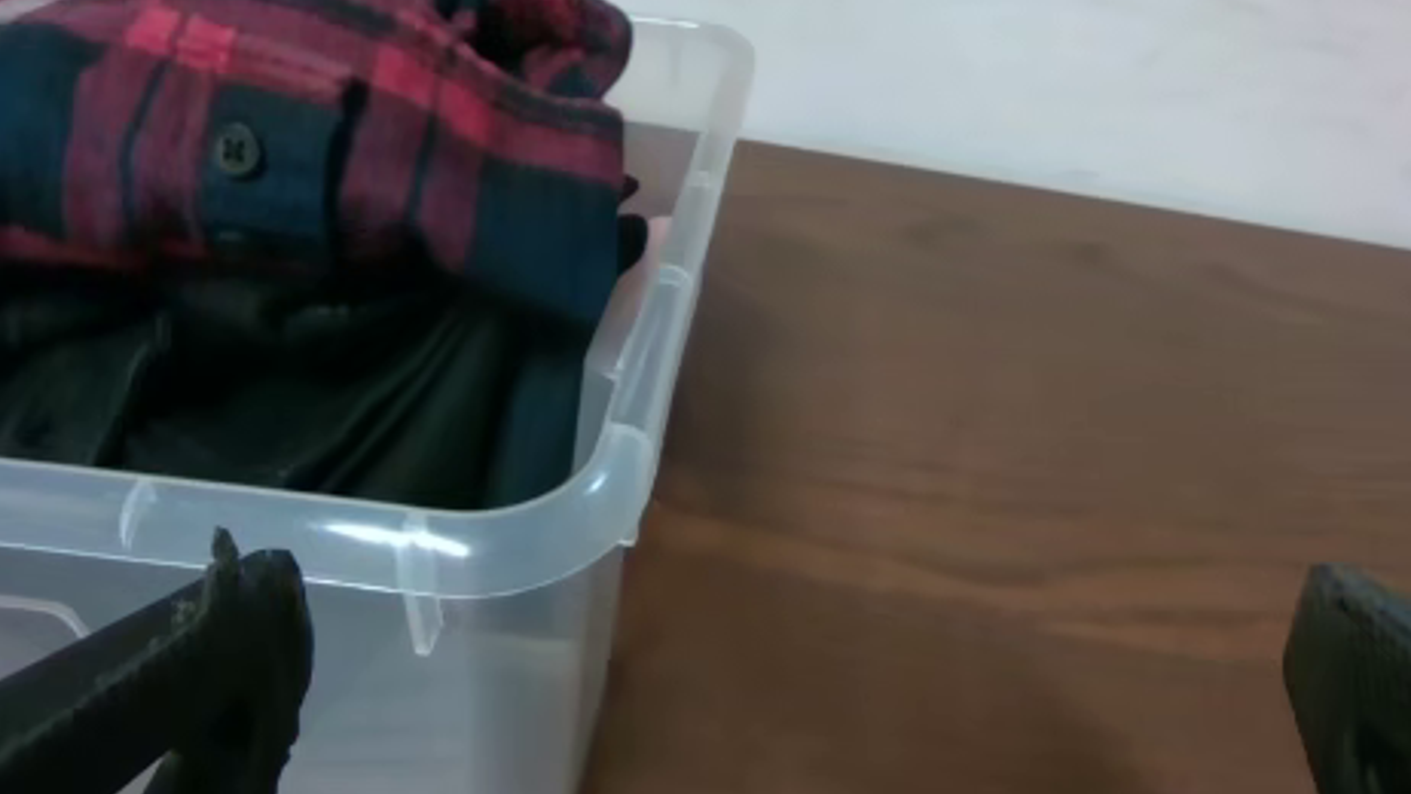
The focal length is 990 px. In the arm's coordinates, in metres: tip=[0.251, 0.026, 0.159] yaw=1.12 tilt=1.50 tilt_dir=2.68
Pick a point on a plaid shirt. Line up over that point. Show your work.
Plaid shirt: at (288, 87)
Going straight down, the gripper lands: below the image
Error right in the image ≈ -0.103 m
Error up in the image ≈ 0.123 m
Image right, in the arm's axes = (cos(yaw), sin(yaw)) = (cos(1.12), sin(1.12)) = (0.436, 0.900)
Image up, in the arm's axes = (-sin(yaw), cos(yaw)) = (-0.900, 0.436)
Move = error right × image right + error up × image up = -0.103 × (0.436, 0.900) + 0.123 × (-0.900, 0.436) = (-0.156, -0.039) m
Target = tip + move = (0.251, 0.026) + (-0.156, -0.039) = (0.095, -0.013) m
Length of the move = √((-0.156)² + (-0.039)²) = 0.161 m
Lined up to begin with (within 0.02 m)? 0.161 ≥ 0.02, so no
